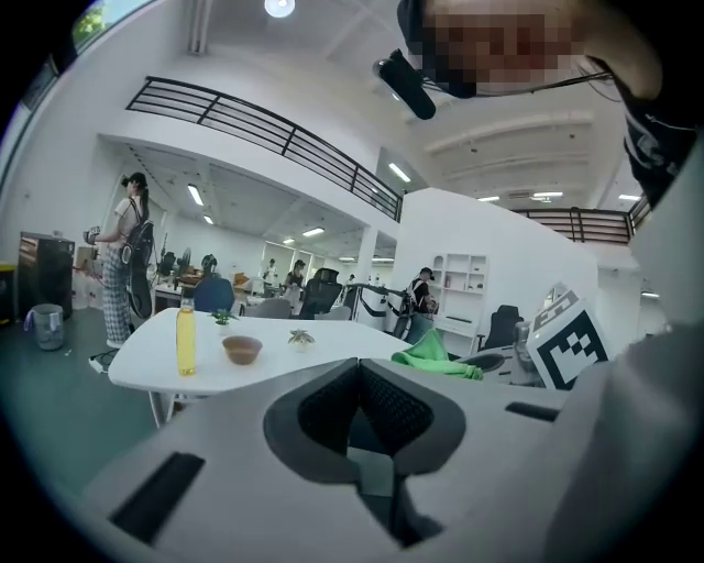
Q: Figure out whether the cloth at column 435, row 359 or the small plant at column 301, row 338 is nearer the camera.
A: The cloth.
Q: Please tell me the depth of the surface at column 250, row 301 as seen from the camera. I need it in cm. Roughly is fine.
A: Approximately 220 cm.
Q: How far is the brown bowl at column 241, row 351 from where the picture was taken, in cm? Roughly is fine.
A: Approximately 38 cm.
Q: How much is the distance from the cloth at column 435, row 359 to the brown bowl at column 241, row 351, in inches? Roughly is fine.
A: Approximately 18 in.
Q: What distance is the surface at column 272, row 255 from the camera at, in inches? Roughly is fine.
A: Approximately 211 in.
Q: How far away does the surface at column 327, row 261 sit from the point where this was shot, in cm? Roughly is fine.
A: Approximately 629 cm.
